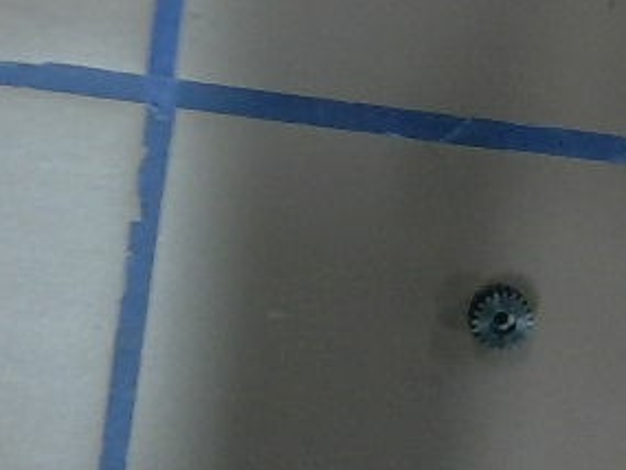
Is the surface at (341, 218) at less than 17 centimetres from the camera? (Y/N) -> N
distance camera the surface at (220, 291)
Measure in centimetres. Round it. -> about 37 centimetres
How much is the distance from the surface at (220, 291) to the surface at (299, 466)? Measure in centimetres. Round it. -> about 7 centimetres
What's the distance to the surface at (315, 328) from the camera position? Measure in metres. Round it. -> about 0.37 metres
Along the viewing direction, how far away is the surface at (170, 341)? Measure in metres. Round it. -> about 0.37 metres
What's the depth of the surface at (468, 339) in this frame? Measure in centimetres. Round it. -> about 37 centimetres
